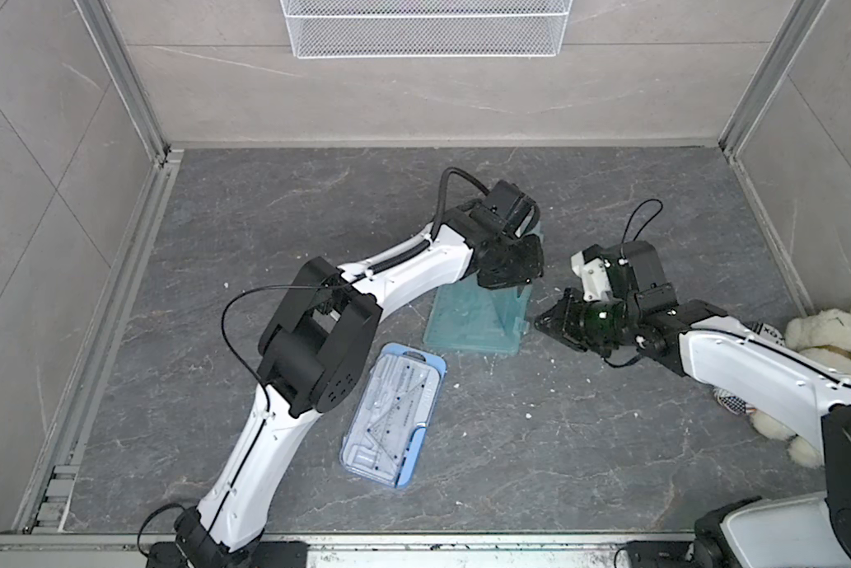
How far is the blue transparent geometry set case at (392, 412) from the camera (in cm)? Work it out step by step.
Opposite edges: (367, 479), (418, 346)
Real size: about 20.3 cm
Apparent size = sqrt((418 - 367)^2 + (479 - 346)^2) = 142 px
Focal length: about 600 px
Depth = focal length * real size / apparent size = 600 * 20.3 / 142 = 85.8 cm
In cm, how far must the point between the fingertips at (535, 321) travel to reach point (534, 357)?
8.1
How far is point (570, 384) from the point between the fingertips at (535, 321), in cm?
11.7
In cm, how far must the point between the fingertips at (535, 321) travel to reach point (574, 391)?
12.5
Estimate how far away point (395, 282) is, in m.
0.616
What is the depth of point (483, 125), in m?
1.239
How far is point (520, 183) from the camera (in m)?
1.170
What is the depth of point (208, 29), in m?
1.062
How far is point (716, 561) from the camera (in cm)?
65.5
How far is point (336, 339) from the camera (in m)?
0.566
